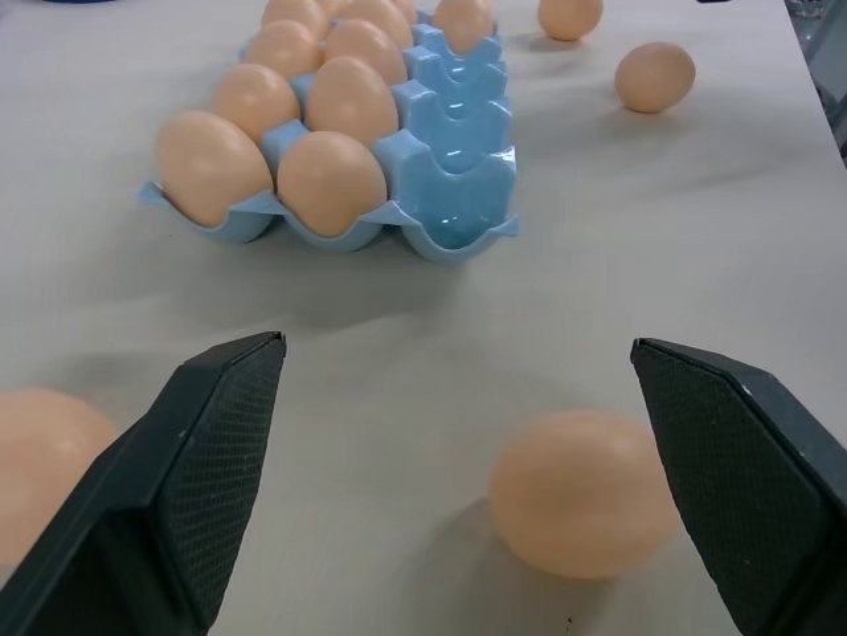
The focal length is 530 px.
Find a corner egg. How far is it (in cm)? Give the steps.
Position in the image: (331, 179)
Opposite edges: (299, 141), (356, 217)
Apparent size = √((356 - 299)² + (217 - 141)²) = 95 px
True size ≈ 3.3 cm
Depth = focal length × true size / apparent size = 530 × 3.3 / 95 = 18.4 cm
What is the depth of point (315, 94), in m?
0.208
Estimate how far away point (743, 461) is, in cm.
6.9
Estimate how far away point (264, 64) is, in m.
0.226
